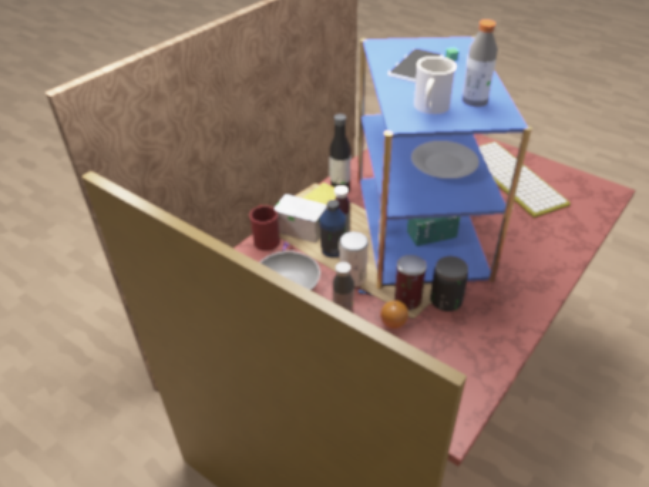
Is the keyboard seen at (530, 187) further back in the scene than the phone seen at (409, 64)? Answer yes or no.
=> Yes
Based on this photo, what's the distance between the point at (413, 143) and the phone seen at (409, 64)?
=> About 22 centimetres
Tell me the distance from the viewpoint to the point at (474, 180).
=> About 141 centimetres
